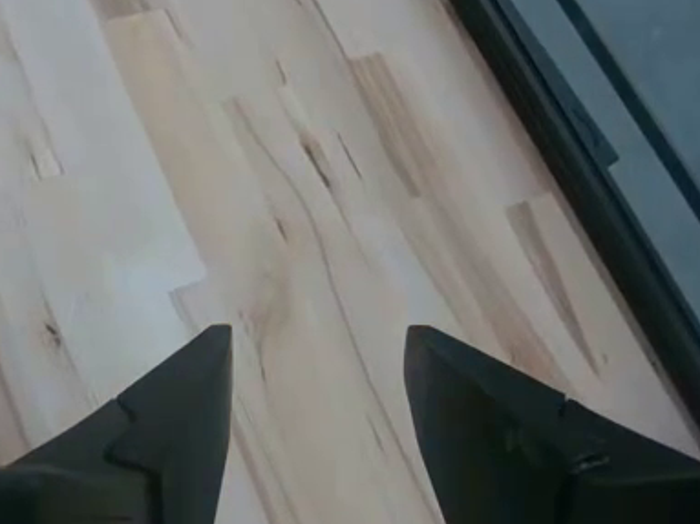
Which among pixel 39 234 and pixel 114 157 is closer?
pixel 39 234

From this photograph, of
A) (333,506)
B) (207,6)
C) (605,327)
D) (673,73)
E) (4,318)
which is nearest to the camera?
(4,318)

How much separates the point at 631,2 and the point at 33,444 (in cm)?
227.9

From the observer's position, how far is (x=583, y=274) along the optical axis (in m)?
0.367

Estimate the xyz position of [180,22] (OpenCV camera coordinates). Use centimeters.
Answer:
(-9.2, -13.0, 30.9)

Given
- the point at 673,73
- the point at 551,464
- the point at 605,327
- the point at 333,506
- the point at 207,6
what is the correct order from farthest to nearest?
the point at 673,73 > the point at 605,327 > the point at 207,6 > the point at 333,506 > the point at 551,464

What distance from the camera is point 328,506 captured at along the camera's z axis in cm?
26.3

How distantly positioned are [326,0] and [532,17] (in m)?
1.681

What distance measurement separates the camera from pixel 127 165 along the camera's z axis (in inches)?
10.71

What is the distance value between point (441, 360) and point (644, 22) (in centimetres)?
228.3

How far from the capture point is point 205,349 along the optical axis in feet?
0.295

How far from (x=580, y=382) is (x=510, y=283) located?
6.3 centimetres

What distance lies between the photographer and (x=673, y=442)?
0.354 m

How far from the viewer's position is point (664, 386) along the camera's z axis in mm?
364

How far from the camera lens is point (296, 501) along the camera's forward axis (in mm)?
258

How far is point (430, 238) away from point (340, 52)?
4.78 inches

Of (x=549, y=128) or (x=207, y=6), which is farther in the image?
(x=549, y=128)

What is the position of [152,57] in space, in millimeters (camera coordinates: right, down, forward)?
(-103, -107, 295)

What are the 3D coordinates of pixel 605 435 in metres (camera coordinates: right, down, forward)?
(0.028, 0.019, 0.071)

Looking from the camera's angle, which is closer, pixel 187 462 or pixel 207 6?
pixel 187 462

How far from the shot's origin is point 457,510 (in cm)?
9.0

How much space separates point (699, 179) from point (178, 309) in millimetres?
1951

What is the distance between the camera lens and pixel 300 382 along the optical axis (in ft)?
0.903
